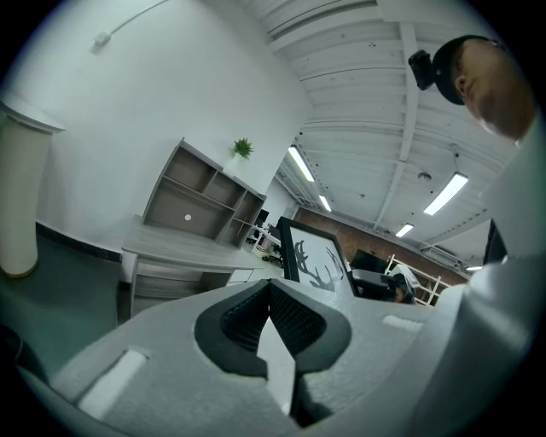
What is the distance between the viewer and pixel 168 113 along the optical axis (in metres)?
0.58

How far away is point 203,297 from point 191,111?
44.84 inches

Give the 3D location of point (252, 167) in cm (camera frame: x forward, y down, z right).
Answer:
(122.1, -48.4, -19.6)

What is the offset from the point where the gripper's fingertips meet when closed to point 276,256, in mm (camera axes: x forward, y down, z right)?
(3974, 1254, 151)

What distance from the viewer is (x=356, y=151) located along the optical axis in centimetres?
200.1

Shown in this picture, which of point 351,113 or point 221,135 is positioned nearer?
point 221,135

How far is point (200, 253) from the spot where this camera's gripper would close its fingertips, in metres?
0.83

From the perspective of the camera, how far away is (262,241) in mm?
4250

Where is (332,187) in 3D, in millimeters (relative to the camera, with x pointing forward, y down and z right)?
(3788, -920, 1900)

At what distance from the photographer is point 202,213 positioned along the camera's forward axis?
3.342 feet

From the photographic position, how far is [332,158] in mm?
2563

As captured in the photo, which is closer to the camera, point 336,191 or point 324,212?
point 336,191

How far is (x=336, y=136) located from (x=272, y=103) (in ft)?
4.74

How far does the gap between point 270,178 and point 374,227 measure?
525.2 cm

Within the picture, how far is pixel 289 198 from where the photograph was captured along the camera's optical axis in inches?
220.30

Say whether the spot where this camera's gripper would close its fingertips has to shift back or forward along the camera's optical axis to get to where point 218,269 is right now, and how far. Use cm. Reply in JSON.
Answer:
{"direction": "forward", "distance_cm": 66.3}

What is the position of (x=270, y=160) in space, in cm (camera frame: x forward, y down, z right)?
(135.7, -61.6, -1.2)

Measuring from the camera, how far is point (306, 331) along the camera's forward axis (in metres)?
0.06

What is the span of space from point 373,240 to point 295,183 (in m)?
4.05

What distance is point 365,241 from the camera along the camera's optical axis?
4.72 meters

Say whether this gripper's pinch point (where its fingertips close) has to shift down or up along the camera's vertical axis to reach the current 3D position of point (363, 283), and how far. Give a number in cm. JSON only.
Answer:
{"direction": "down", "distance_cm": 7.2}

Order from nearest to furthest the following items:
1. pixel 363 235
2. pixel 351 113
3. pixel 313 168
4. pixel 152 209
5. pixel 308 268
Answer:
pixel 308 268 → pixel 152 209 → pixel 351 113 → pixel 313 168 → pixel 363 235

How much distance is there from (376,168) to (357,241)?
3.82 metres

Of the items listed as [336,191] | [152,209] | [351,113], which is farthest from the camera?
[336,191]

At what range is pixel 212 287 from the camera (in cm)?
98.9

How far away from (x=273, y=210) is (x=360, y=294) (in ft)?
16.50

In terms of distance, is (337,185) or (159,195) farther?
(337,185)
